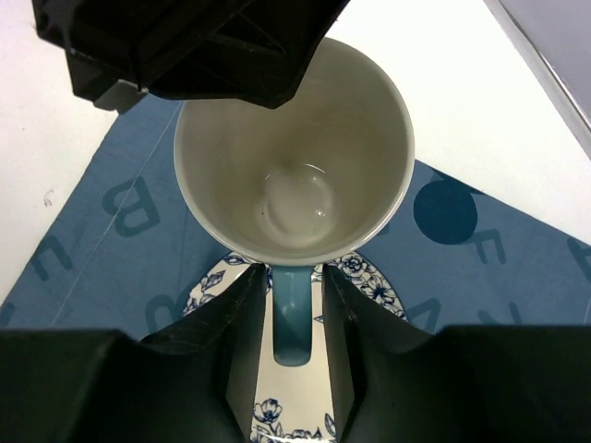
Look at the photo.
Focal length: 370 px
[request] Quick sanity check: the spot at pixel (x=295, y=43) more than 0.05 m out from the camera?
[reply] yes
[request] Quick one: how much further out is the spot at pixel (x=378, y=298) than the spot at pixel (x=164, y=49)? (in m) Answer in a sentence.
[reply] The spot at pixel (x=378, y=298) is more remote from the camera than the spot at pixel (x=164, y=49) by 0.275 m.
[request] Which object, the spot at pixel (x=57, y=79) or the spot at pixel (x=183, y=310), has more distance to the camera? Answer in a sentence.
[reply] Of the spot at pixel (x=57, y=79) and the spot at pixel (x=183, y=310), the more remote from the camera is the spot at pixel (x=57, y=79).
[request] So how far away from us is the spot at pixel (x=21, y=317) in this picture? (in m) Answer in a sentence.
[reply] Relative to the camera, the spot at pixel (x=21, y=317) sits at a depth of 0.328 m.
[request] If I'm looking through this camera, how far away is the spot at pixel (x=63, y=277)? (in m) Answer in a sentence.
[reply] The spot at pixel (x=63, y=277) appears at a camera distance of 0.339 m.
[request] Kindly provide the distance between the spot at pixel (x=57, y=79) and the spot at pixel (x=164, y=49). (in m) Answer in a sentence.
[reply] The distance of the spot at pixel (x=57, y=79) from the spot at pixel (x=164, y=49) is about 0.401 m.
